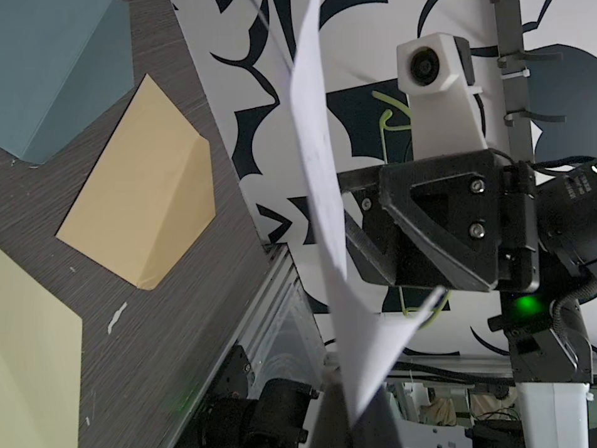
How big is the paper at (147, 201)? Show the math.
Actual size ≈ 21.4 cm
Opposite edges: (109, 270), (191, 125)
Apparent size = sqrt((191 - 109)^2 + (270 - 125)^2) = 167 px
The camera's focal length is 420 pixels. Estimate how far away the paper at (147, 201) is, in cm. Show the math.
Depth = focal length * actual size / apparent size = 420 * 21.4 / 167 = 53.8 cm
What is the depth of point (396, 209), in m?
0.178
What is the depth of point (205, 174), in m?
0.616
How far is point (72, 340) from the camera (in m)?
0.401
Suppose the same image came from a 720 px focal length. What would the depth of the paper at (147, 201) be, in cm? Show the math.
Depth = focal length * actual size / apparent size = 720 * 21.4 / 167 = 92.3 cm
